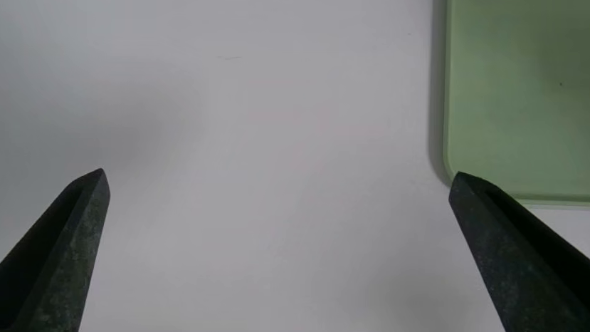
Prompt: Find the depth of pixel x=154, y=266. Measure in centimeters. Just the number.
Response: 30.3

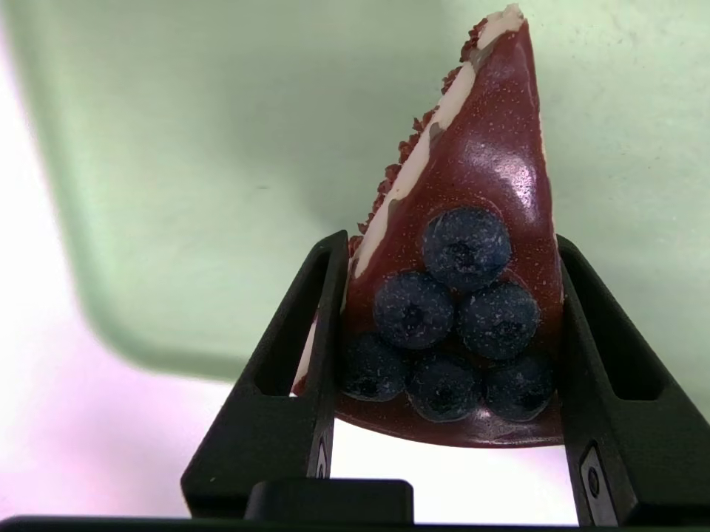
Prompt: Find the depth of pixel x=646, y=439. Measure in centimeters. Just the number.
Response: 7.3

